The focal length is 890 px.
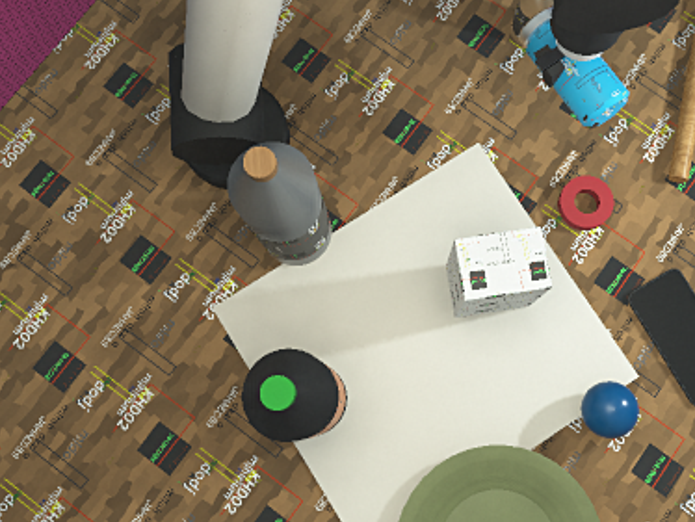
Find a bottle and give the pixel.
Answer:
(292,396)

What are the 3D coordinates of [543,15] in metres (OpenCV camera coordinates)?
(0.216, -0.270, 0.956)

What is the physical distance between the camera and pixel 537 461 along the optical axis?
1.04 m

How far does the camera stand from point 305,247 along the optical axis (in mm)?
1020

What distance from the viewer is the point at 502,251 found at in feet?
3.04

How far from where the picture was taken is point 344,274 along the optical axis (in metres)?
1.11

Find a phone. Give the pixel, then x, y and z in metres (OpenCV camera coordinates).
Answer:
[686,337], at (0.416, 0.094, 1.064)

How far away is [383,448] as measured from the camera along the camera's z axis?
106.8cm

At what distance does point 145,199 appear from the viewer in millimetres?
1139

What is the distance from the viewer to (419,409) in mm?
1073

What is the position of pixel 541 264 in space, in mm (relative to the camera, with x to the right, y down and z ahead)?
(205, 4, 923)

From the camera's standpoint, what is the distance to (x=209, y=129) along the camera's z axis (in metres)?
0.96
